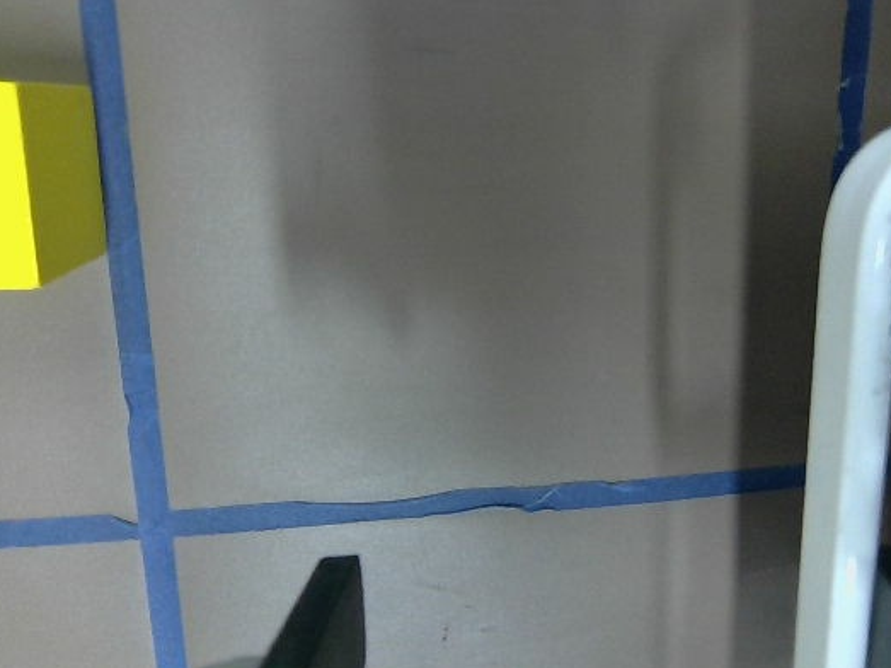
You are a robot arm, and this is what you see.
Lateral shift needed to align the end effector with the block near (46, 222)? Use cm. Count right as positive.
-13.9
camera to the block near (46, 222) distance pls
Use cm.
20.2
How much must you move, and which ways, to put your fingers on the white handle near (883, 188)? Use cm. Use signs: + is right and down and forward.
[+5.3, -7.7, -0.1]
What's the image-vertical offset of the block near (46, 222) from the gripper's line in the wrist camera? Use cm. Positive means down.
-6.9
